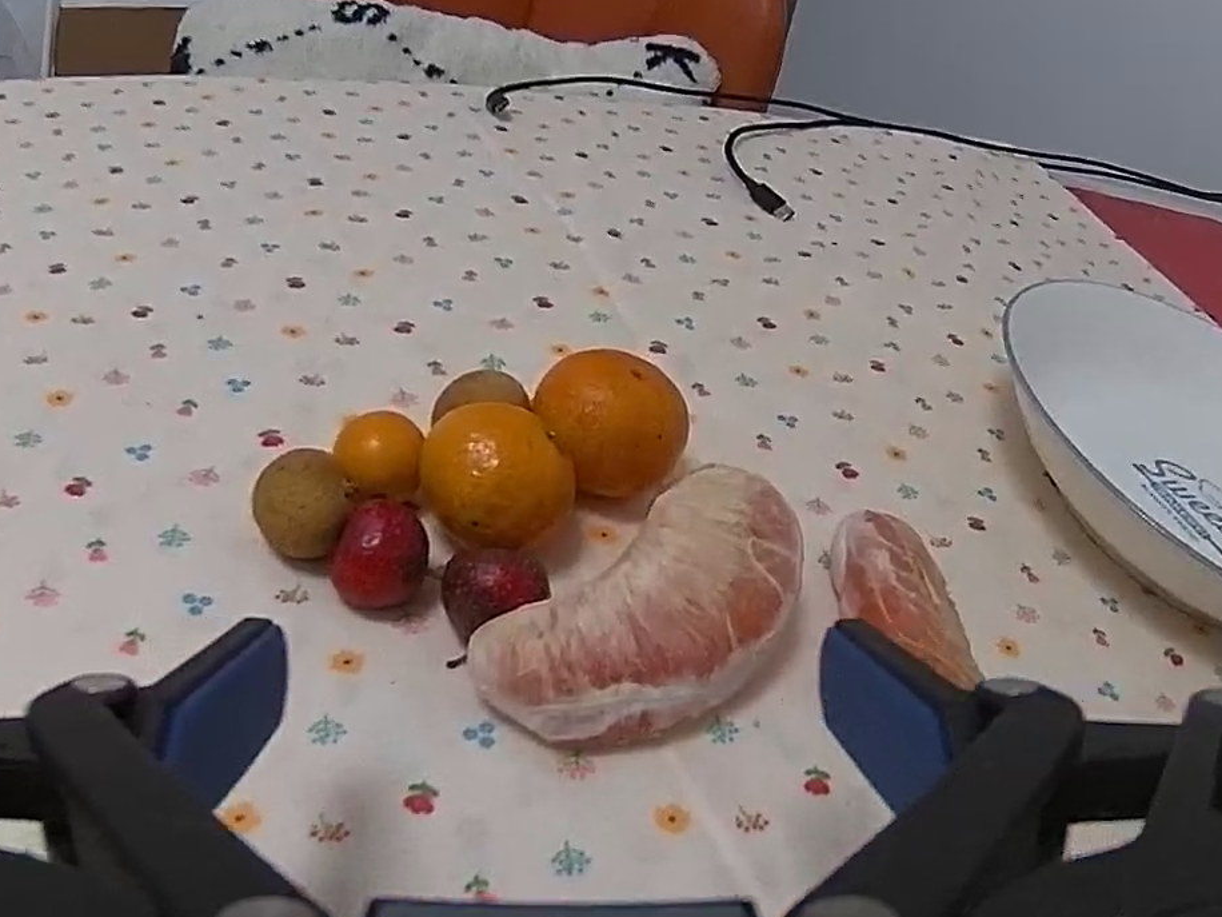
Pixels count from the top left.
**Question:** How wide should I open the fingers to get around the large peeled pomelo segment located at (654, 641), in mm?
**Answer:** 39 mm.

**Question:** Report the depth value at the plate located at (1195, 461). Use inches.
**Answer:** 13.5 in.

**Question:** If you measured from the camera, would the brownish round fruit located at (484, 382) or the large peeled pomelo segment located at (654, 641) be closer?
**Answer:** The large peeled pomelo segment.

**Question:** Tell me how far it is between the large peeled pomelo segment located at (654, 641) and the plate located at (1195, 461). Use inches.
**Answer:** 10.9 in.

